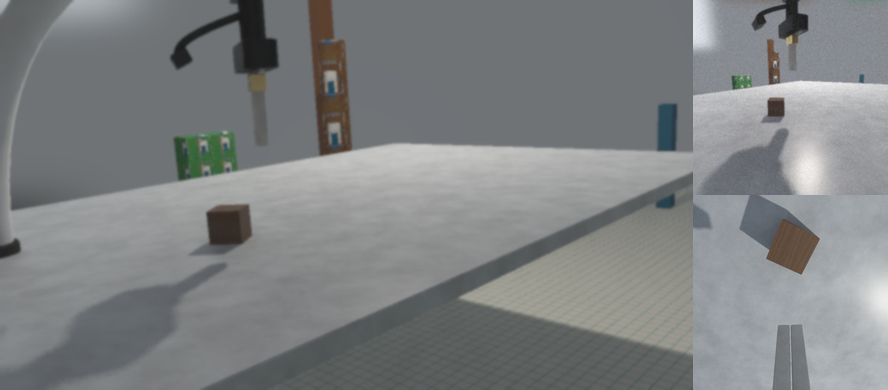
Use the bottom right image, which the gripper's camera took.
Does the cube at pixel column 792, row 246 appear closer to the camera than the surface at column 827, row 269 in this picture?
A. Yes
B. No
A
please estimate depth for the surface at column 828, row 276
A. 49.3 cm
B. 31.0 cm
B
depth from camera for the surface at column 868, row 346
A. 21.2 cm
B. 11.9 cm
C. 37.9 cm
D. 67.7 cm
C
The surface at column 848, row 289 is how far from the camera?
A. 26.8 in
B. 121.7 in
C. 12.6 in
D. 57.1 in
C
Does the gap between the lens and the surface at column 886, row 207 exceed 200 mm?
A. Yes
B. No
A
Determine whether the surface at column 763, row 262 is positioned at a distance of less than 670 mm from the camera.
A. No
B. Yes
B
